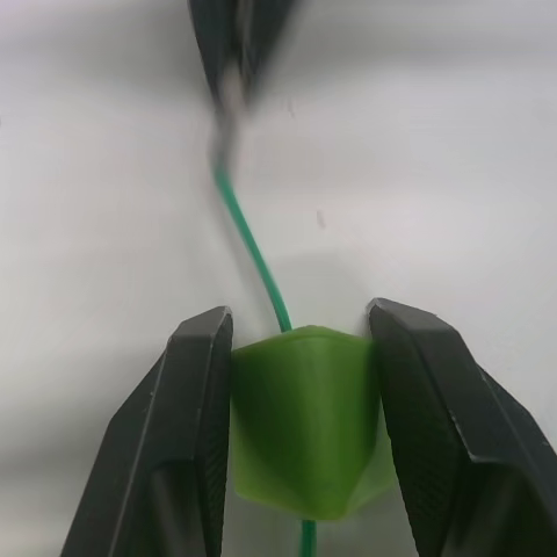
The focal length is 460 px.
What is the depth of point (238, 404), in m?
0.089
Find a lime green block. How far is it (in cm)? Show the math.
Position in the image: (309, 438)
Edge pixels: (289, 332), (321, 518)
Size in the image = √((321 − 289)² + (518 − 332)²) = 189 px
Actual size ≈ 3.1 cm
Distance from the camera = focal length × actual size ÷ size in the image = 460 × 3.1 ÷ 189 = 7.5 cm
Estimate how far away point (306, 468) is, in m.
0.075
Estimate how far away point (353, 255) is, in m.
0.110
